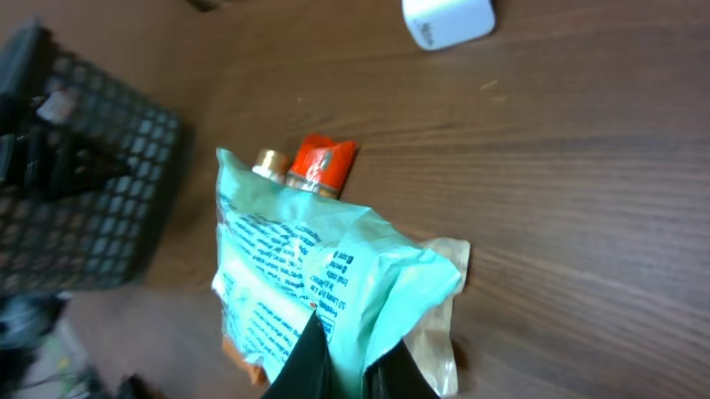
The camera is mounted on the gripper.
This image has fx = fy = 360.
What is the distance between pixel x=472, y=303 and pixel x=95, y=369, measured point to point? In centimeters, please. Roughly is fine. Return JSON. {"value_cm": 75}
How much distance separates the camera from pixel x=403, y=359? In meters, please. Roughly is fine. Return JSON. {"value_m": 0.07}
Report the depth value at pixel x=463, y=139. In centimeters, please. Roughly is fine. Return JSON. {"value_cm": 38}
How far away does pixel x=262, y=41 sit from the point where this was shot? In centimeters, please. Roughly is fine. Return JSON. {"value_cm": 68}
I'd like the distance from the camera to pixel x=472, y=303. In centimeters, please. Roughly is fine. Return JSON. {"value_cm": 33}
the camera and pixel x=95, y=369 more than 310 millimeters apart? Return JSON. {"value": true}
